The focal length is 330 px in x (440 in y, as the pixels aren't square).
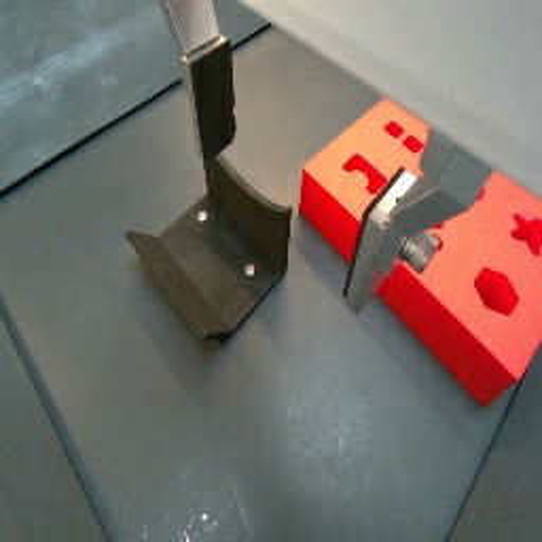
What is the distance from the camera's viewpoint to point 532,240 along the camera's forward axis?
317 mm

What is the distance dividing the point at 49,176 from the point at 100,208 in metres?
0.08

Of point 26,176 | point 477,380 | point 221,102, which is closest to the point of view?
point 221,102

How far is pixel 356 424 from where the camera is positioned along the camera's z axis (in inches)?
10.97

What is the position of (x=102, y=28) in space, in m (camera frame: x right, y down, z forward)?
(-0.215, -0.242, 0.435)

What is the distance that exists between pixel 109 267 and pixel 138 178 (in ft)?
0.33

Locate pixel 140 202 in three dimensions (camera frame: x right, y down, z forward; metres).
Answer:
(-0.145, -0.060, 0.386)

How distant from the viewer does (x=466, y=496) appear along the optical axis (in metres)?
0.26

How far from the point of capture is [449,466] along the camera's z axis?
0.26 m

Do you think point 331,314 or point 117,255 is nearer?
point 331,314

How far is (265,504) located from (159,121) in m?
0.38

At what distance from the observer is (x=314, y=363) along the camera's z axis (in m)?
0.30

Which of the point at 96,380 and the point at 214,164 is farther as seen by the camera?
the point at 214,164

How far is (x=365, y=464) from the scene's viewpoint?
26.5 cm

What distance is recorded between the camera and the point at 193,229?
360 mm

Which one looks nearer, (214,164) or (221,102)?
(221,102)

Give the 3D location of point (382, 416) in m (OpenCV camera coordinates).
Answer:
(0.100, 0.093, 0.281)

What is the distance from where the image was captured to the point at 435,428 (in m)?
0.28

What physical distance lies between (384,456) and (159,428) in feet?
0.61

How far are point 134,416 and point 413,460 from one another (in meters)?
0.23

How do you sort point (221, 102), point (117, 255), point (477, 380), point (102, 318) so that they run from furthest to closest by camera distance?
point (117, 255) → point (102, 318) → point (477, 380) → point (221, 102)

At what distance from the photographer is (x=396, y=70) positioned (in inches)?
2.76

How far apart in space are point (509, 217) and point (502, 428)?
0.487ft
